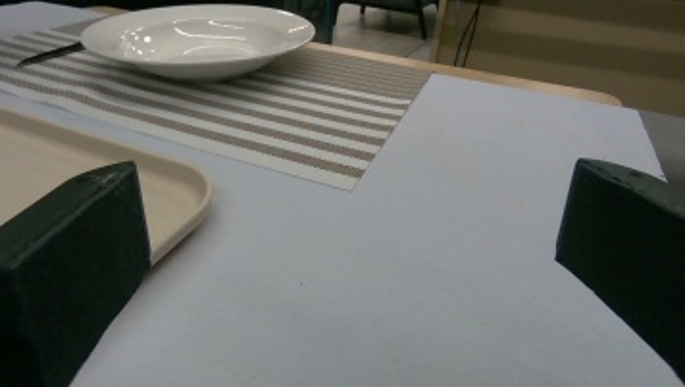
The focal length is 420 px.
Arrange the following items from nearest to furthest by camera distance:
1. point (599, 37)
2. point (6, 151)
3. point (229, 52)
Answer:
1. point (6, 151)
2. point (229, 52)
3. point (599, 37)

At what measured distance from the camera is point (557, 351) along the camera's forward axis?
15.9 centimetres

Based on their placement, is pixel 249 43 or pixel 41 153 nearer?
pixel 41 153

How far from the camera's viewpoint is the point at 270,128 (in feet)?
0.97

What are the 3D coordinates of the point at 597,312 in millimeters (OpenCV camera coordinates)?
(103, 48, 175)

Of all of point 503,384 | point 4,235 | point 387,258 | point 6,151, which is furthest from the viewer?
point 6,151

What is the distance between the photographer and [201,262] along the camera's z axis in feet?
0.61

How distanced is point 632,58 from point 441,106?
1263 mm

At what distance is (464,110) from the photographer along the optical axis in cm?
33.6

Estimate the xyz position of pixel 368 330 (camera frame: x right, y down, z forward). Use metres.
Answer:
(0.010, 0.053, 0.162)

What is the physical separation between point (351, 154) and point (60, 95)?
0.25m

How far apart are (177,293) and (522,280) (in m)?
0.15

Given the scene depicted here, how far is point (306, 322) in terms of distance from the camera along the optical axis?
16.3cm

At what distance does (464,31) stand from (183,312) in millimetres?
1433

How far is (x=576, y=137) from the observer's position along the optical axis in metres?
0.30

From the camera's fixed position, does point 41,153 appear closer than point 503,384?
No

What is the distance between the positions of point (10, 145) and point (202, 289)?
0.613 ft

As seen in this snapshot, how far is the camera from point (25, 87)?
13.27 inches

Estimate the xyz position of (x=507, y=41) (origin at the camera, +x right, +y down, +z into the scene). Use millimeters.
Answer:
(531, -493, 1364)

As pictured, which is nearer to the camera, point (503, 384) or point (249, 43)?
point (503, 384)

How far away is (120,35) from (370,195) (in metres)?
0.31

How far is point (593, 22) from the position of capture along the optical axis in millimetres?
1253

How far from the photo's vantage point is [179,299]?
0.17 metres
